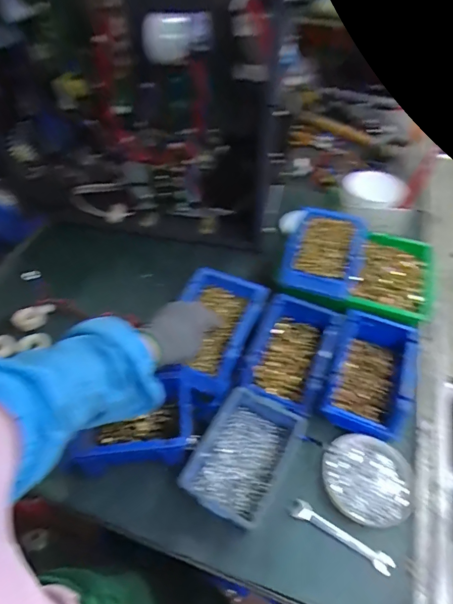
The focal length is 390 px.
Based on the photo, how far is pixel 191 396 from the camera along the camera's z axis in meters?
0.531

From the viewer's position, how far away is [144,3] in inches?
23.16

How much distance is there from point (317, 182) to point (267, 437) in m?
0.669

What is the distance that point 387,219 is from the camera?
2.306ft

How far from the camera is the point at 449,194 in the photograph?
3.175ft

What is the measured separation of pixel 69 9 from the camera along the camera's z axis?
59.6 centimetres

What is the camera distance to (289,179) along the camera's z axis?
975 millimetres

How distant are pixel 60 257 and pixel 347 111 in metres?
0.952

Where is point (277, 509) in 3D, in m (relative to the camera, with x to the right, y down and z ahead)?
(0.061, 0.251, 0.477)

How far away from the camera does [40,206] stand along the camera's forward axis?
108.9 centimetres

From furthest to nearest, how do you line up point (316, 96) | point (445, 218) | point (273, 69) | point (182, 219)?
point (316, 96), point (445, 218), point (182, 219), point (273, 69)

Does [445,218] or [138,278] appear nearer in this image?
[138,278]

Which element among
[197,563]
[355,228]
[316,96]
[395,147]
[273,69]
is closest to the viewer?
[197,563]

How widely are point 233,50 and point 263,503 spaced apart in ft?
1.957

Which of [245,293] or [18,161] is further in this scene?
[18,161]

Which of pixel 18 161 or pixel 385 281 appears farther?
pixel 18 161

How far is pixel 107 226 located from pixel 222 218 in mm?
239

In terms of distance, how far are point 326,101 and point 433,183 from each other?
437 mm

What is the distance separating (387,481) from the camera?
1.655 ft

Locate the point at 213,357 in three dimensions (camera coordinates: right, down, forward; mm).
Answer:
(-19, 81, 580)

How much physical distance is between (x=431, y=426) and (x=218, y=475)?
32.4 centimetres

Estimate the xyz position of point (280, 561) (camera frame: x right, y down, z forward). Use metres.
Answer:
(0.062, 0.299, 0.455)

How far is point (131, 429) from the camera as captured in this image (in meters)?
0.542
